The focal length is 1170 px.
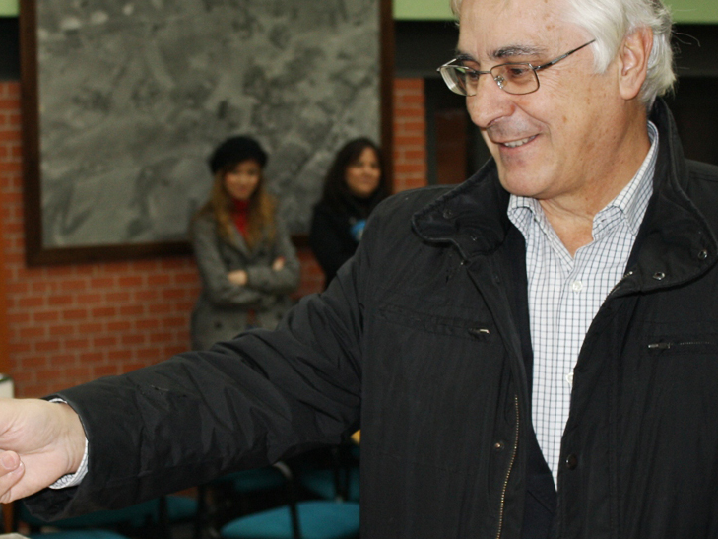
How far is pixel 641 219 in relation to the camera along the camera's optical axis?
68.4 inches

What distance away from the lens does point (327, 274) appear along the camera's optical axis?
568 centimetres

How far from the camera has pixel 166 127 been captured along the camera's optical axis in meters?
5.80

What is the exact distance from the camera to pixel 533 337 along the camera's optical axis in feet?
5.47

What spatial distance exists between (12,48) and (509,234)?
4428mm

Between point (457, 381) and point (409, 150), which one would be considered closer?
point (457, 381)

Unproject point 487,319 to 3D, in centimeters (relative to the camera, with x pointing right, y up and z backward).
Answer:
(18, -7, -165)

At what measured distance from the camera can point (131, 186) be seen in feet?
18.9

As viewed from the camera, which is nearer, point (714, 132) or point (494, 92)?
point (494, 92)

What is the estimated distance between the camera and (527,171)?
1661 millimetres

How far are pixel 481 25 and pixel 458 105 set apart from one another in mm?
5216

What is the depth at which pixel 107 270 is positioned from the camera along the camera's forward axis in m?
5.80

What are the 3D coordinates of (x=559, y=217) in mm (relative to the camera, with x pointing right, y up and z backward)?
(296, 77, -1744)

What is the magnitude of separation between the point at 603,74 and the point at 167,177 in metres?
4.35

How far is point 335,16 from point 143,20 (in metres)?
1.03

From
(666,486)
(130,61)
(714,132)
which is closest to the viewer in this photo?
(666,486)

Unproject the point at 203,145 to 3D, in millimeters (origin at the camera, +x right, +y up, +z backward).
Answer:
(-788, 628, -5888)

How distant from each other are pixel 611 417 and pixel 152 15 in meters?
4.64

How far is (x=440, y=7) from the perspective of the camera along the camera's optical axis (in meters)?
6.41

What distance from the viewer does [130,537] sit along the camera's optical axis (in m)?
5.01

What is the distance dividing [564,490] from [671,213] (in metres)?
0.41

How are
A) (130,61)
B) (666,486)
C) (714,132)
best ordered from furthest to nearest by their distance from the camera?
(714,132) → (130,61) → (666,486)

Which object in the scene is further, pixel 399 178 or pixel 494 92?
pixel 399 178
